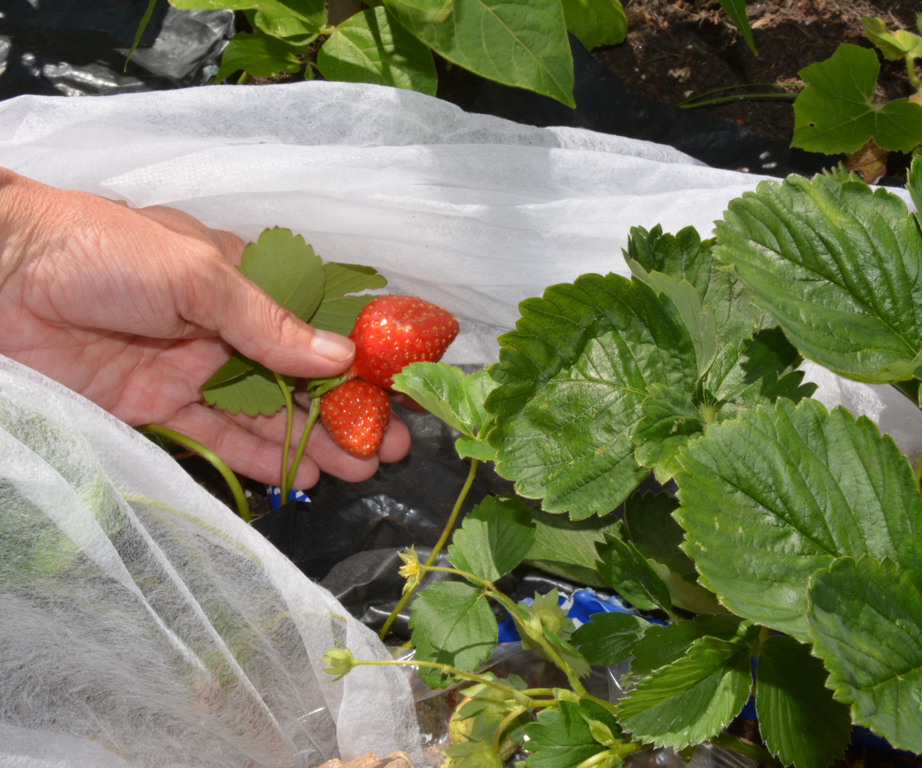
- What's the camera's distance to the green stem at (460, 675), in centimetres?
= 37
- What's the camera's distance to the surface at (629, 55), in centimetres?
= 63
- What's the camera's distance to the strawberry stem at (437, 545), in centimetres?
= 46
